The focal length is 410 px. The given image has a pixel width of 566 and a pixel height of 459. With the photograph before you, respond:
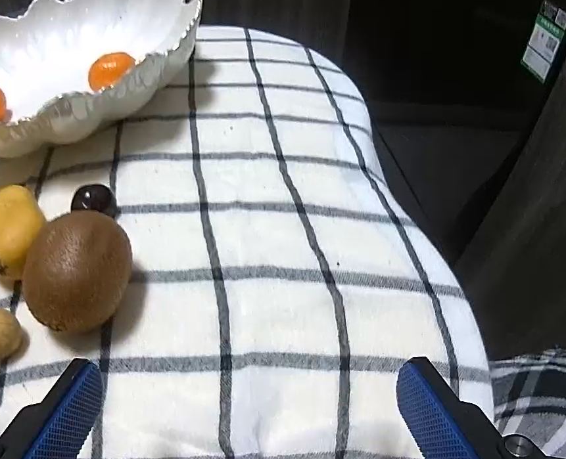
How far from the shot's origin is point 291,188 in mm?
270

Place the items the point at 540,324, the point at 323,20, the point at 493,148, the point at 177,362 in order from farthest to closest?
the point at 323,20 > the point at 493,148 > the point at 540,324 > the point at 177,362

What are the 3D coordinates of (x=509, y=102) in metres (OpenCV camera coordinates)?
(0.273, -0.153, 0.415)

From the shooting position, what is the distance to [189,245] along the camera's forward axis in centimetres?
23.2

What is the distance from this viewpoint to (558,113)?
336mm

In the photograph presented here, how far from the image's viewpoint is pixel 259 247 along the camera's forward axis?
0.771 feet

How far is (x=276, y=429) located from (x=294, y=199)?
0.146 metres

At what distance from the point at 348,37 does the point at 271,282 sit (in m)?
0.820

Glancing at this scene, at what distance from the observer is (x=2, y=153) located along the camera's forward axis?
0.779 feet

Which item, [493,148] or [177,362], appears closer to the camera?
[177,362]

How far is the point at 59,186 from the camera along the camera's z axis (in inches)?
10.19

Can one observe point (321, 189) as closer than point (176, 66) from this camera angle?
Yes

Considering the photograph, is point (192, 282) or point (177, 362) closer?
point (177, 362)

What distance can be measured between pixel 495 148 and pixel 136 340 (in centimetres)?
46.5

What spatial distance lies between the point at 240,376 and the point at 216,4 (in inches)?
33.62

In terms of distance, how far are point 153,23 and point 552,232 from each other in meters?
0.478

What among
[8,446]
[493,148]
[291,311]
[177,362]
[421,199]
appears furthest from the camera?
[421,199]

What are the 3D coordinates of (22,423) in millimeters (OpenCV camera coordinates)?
(-57, 43, 69)

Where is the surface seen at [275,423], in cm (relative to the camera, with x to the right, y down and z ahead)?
(-0.2, 8.7, 16.8)

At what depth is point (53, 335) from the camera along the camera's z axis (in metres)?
0.185

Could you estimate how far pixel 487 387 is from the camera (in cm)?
18.6

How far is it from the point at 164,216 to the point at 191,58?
22.4 centimetres

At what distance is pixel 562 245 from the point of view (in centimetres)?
35.4
